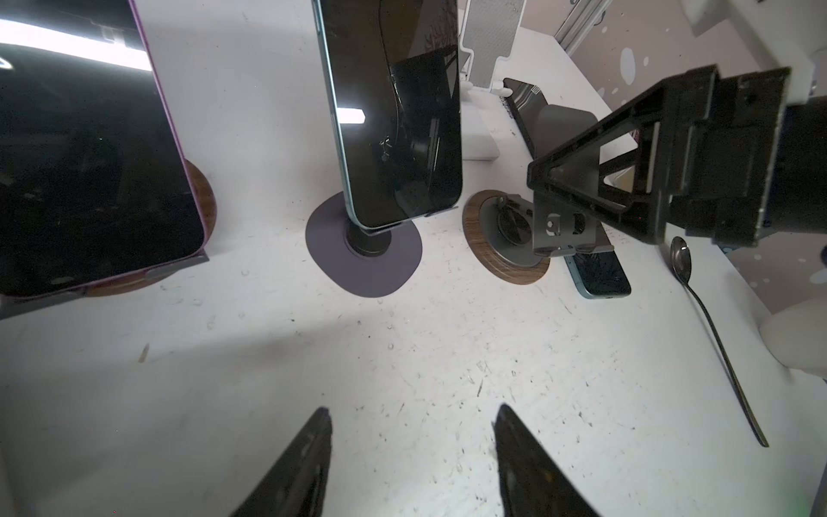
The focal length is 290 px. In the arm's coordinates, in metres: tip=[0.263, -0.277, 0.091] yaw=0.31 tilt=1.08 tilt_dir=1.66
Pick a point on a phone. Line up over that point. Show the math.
Phone: at (599, 278)
Going straight down, the gripper lands at: (355, 429)
Error right in the image ≈ 0.230 m
Error up in the image ≈ 0.126 m
Image right, in the arm's axes = (cos(yaw), sin(yaw)) = (cos(0.31), sin(0.31)) = (0.952, 0.305)
Image up, in the arm's axes = (-sin(yaw), cos(yaw)) = (-0.305, 0.952)
Move = error right × image right + error up × image up = 0.230 × (0.952, 0.305) + 0.126 × (-0.305, 0.952) = (0.181, 0.190) m
Goal = tip + move = (0.263, -0.277) + (0.181, 0.190) = (0.444, -0.087) m
Distance to move = √(0.181² + 0.190²) = 0.262 m
Lined up already (within 0.02 m)? 0.262 ≥ 0.02, so no
